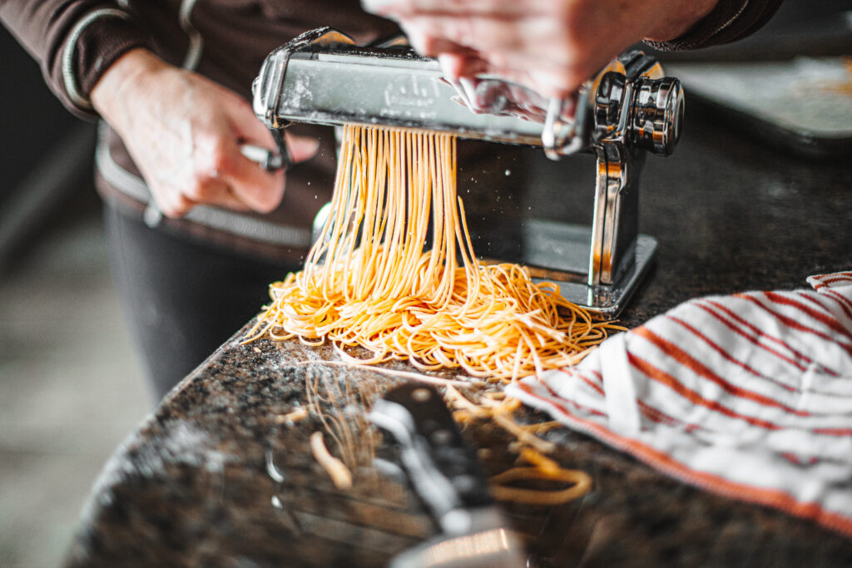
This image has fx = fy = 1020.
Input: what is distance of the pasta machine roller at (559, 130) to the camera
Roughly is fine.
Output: Looks like 47 cm.
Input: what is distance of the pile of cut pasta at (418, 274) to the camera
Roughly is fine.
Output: Looks like 56 cm.
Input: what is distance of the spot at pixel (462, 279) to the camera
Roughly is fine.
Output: Looks like 57 cm.
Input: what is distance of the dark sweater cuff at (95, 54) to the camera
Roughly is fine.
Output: Looks like 65 cm.
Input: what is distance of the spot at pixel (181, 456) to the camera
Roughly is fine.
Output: Looks like 46 cm.
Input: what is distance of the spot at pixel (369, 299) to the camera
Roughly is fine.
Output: Looks like 56 cm.
